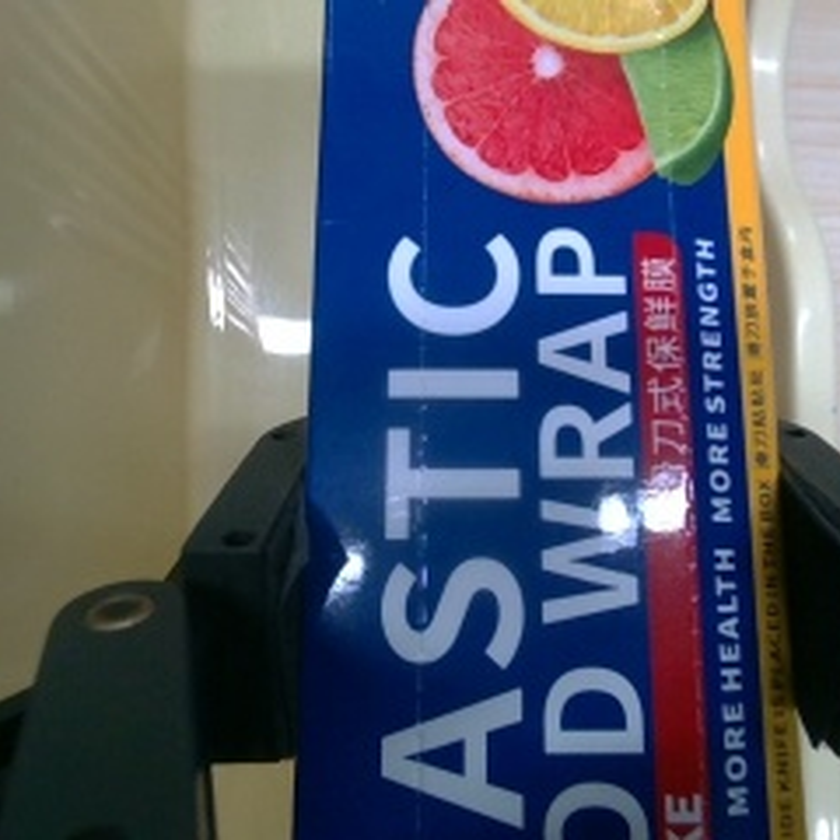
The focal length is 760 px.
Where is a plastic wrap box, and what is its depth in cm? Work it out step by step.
Pixel: (523, 435)
Endpoints: (309, 420), (778, 420)
Size in pixels = 778 - 309 = 469 px
True size ≈ 5.4 cm
Depth = focal length * true size / size in pixels = 760 * 5.4 / 469 = 8.8 cm
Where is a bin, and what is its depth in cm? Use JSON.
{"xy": [68, 316], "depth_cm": 17.6}
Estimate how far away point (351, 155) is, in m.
0.092
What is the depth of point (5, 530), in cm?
14.5
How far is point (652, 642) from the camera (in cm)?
8.2
